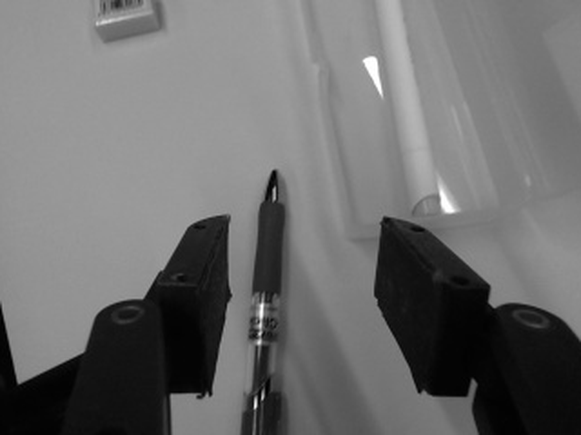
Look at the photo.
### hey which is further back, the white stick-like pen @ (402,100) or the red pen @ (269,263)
the white stick-like pen

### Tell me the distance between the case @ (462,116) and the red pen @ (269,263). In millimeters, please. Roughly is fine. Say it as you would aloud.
one hundred fourteen millimetres

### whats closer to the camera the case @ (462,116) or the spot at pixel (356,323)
the spot at pixel (356,323)

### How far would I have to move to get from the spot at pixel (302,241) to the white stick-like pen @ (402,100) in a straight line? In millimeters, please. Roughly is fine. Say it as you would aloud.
eighty millimetres

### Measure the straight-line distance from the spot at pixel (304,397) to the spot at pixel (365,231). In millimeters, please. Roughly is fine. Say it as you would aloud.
seventy-two millimetres

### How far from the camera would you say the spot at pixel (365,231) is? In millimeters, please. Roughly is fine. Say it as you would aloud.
one hundred seventy-two millimetres

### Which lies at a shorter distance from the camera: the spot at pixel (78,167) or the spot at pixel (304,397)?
the spot at pixel (304,397)

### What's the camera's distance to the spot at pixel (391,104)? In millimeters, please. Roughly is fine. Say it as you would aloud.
one hundred ninety-two millimetres

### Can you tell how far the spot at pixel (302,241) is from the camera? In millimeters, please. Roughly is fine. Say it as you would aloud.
one hundred seventy-two millimetres

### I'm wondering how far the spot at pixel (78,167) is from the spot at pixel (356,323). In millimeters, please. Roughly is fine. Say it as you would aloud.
one hundred forty-eight millimetres

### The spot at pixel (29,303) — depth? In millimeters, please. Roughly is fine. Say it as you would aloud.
one hundred sixty-five millimetres

